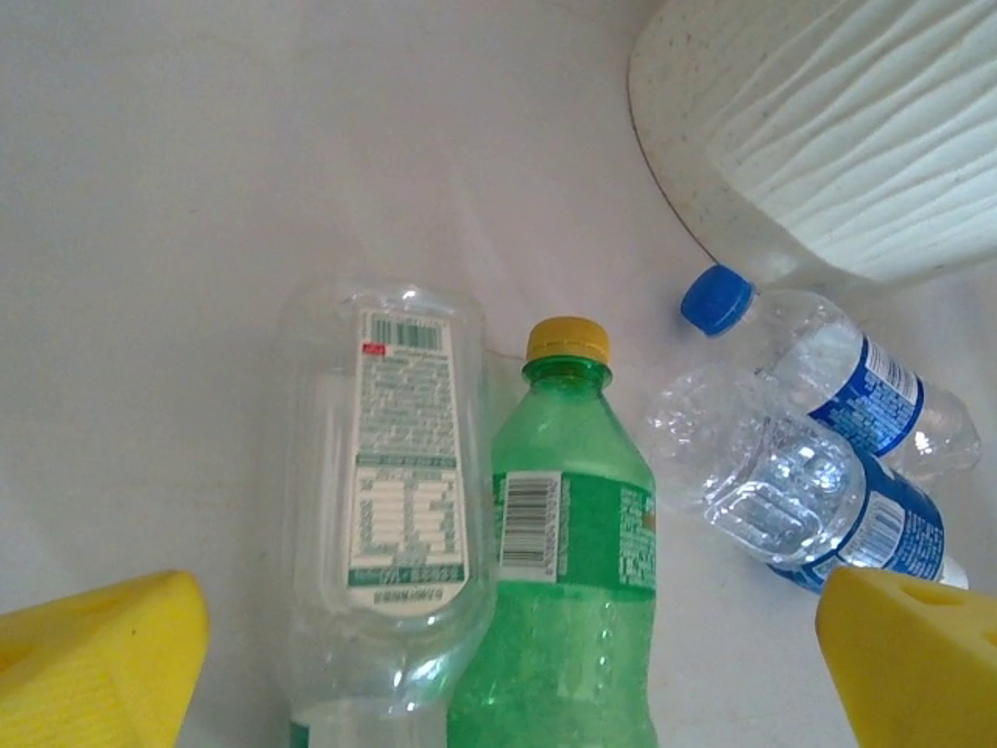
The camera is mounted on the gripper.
- If I tell someone to run a cable straight from the camera to one object, which needs more cable, the blue-capped bottle near <790, 335> or the green bottle near <555, 678>?
- The blue-capped bottle.
- After the blue-capped bottle near <790, 335> and the green bottle near <555, 678> trade places, the green bottle near <555, 678> ends up on which side of where it started in the image, left or right?
- Right.
- Reading the picture as a north-up map, is the green bottle near <555, 678> further north than the blue-capped bottle near <790, 335>?
- No.
- To set a block down between the green bottle near <555, 678> and the blue-capped bottle near <790, 335> in the image, which side of the blue-capped bottle near <790, 335> should it go on, right or left?
- Left.
- A robot ignoring depth compares the image sizes of the blue-capped bottle near <790, 335> and the green bottle near <555, 678>. Would it underestimate or overestimate the true size of the blue-capped bottle near <790, 335> relative to the green bottle near <555, 678>?
- Underestimate.
